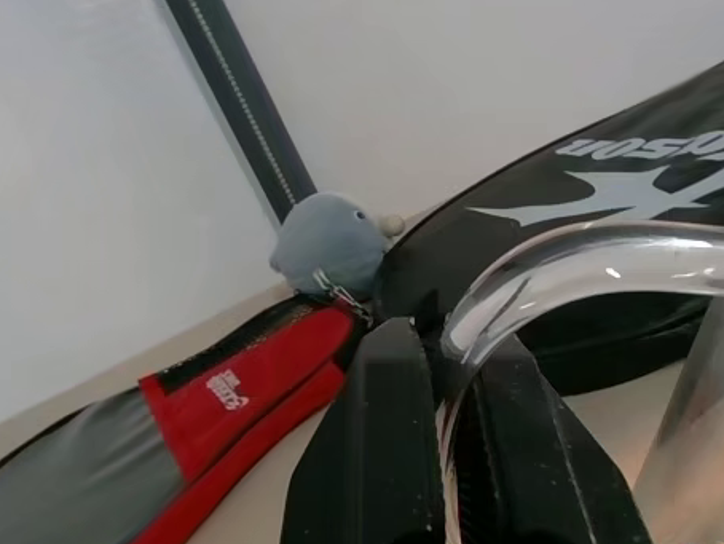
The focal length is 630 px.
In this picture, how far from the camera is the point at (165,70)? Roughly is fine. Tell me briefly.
Seen from the camera, the point at (165,70) lies at a depth of 66 centimeters.
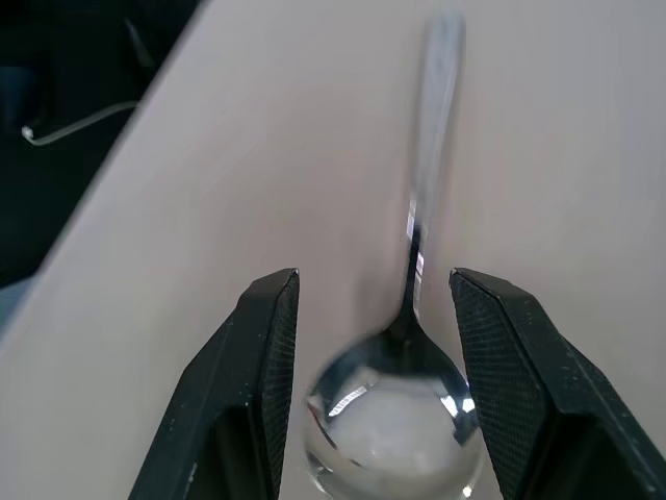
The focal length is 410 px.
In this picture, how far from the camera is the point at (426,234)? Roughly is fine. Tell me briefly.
Seen from the camera, the point at (426,234) lies at a depth of 12 centimeters.
